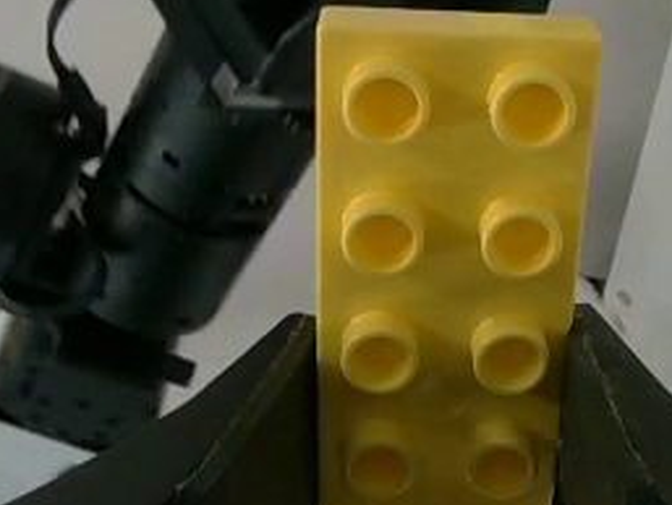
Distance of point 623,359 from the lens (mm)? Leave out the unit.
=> 117
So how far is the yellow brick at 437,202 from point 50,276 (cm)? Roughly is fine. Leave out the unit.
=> 23
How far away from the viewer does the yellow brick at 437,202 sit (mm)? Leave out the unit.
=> 124
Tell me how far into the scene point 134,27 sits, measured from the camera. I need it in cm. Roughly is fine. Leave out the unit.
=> 72
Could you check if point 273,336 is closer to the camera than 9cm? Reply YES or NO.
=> NO
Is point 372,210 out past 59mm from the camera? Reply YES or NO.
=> YES
